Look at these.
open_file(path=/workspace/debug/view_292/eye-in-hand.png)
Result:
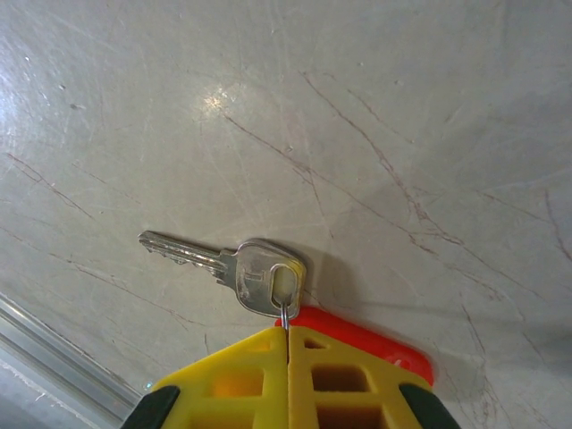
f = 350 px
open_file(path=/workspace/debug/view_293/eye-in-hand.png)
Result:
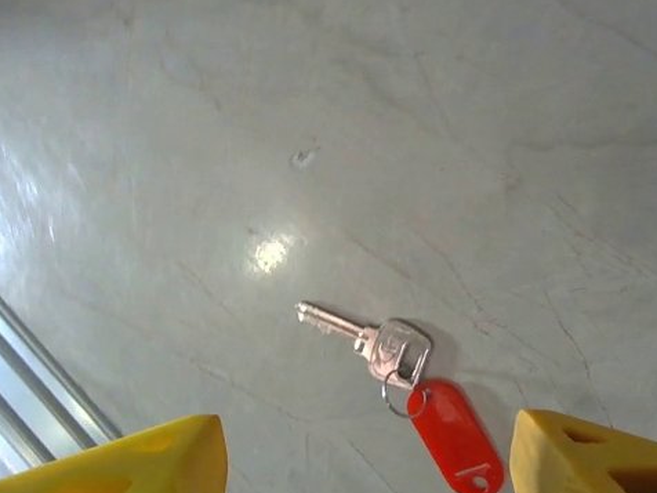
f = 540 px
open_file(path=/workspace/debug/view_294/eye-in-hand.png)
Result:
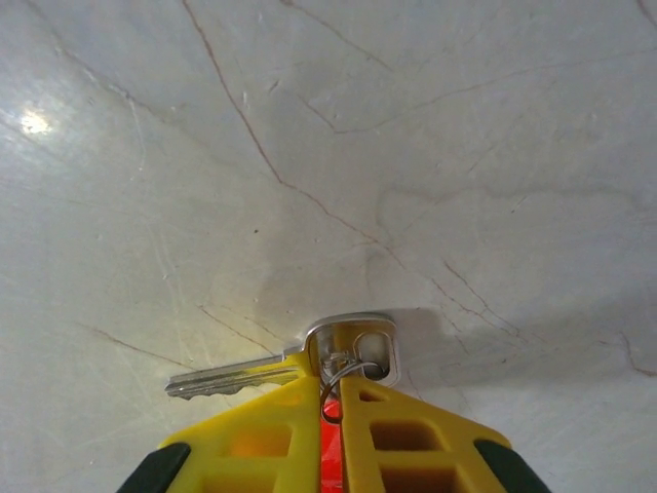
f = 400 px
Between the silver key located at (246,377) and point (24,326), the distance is 1.8 inches.
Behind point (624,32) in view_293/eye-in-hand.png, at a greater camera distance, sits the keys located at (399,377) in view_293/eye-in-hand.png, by 2.0 inches.
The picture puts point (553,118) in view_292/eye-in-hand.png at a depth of 2.3 inches.
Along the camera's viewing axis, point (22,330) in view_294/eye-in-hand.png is 3.1 inches out.
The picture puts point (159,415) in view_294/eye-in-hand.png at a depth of 3.8 inches.
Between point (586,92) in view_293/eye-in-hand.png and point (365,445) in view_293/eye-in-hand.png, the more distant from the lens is point (365,445) in view_293/eye-in-hand.png.
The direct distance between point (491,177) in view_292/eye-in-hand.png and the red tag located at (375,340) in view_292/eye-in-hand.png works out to 2.2 inches.
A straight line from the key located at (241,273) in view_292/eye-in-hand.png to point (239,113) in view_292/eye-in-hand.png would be 1.8 inches long.
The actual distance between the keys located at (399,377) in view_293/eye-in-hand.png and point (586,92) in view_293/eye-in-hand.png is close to 4.6 inches.
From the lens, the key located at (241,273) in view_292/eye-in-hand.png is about 4.0 inches away.
